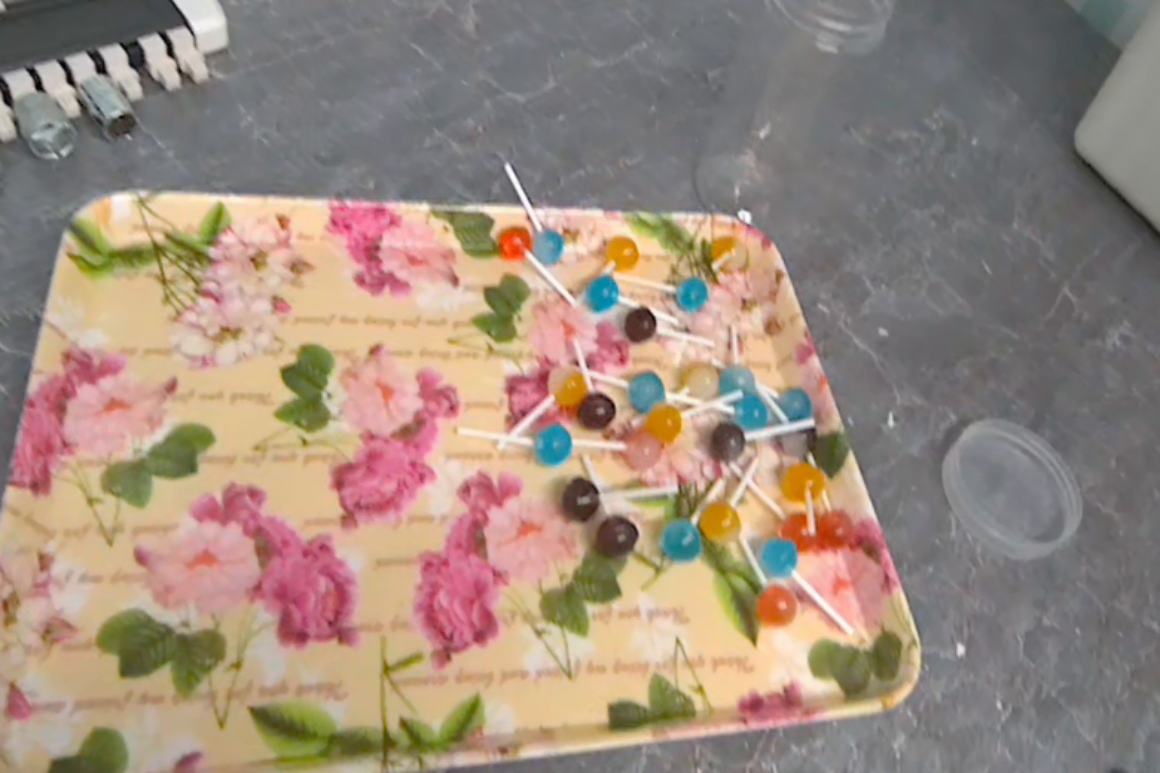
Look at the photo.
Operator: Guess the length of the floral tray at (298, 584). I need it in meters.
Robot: close to 0.297 m
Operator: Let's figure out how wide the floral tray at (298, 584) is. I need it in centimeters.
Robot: Close to 21.0 cm.
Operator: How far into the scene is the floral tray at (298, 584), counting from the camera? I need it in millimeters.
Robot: The camera is 320 mm from the floral tray at (298, 584).
